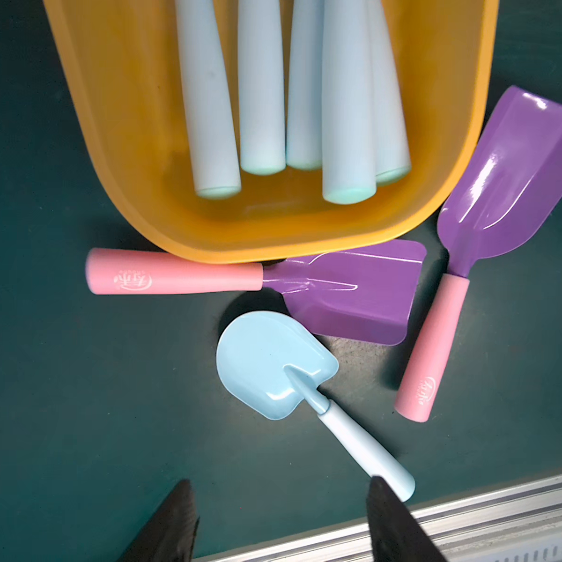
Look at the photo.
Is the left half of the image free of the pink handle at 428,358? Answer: yes
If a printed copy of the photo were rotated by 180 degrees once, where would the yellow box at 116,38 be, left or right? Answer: right
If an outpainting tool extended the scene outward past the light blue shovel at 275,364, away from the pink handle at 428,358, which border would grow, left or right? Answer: left
